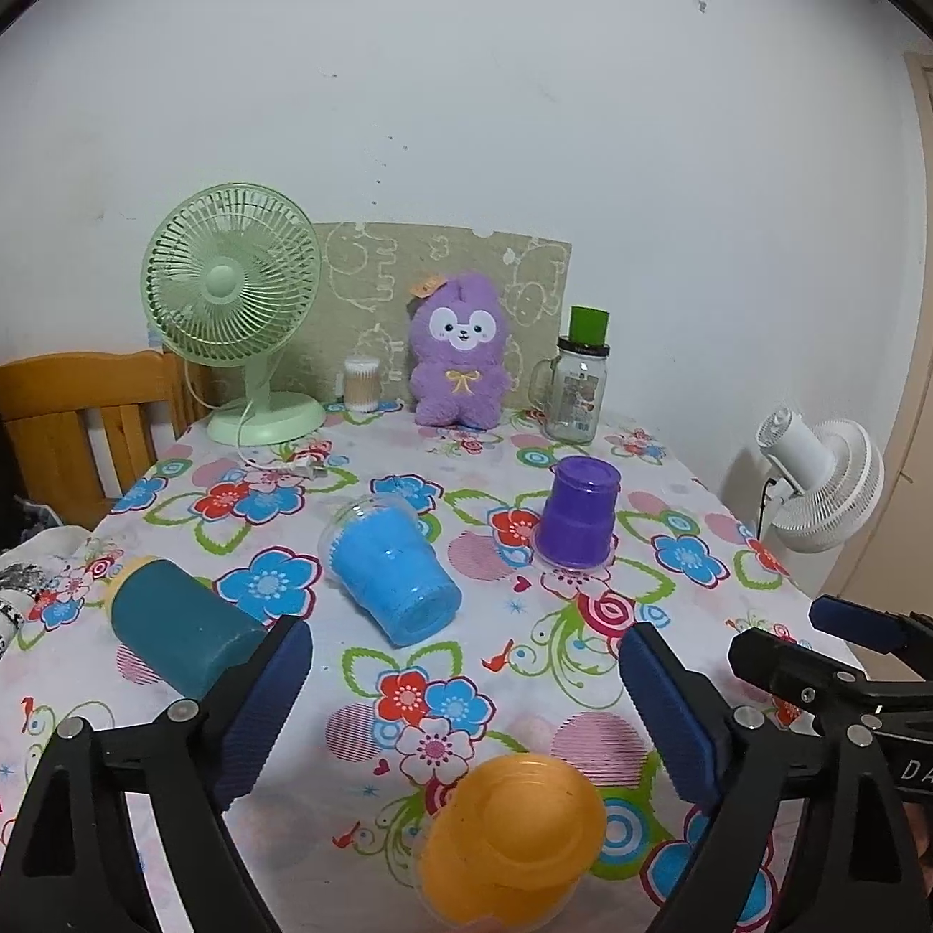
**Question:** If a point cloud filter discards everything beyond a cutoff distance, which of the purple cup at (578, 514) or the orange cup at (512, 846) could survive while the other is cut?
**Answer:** The orange cup.

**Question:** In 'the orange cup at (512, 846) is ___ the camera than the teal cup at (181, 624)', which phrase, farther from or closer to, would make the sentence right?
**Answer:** Closer to.

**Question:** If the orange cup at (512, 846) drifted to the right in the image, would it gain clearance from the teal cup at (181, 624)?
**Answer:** Yes.

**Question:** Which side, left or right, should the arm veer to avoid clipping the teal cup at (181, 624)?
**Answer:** Right.

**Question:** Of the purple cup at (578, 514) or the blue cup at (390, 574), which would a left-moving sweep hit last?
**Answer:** The blue cup.

